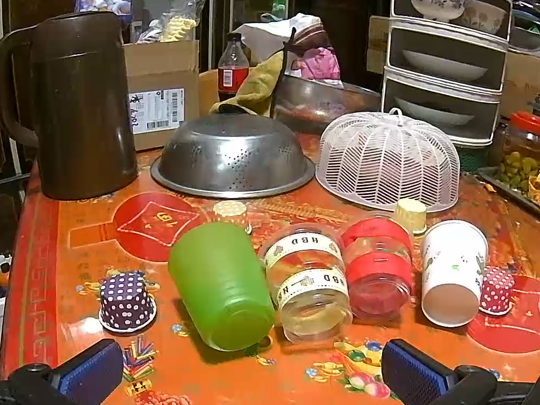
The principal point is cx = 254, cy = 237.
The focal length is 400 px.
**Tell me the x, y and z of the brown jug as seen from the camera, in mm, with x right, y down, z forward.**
-226, -148, 489

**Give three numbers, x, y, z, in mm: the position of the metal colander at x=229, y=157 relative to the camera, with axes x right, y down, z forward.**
-30, -126, 530

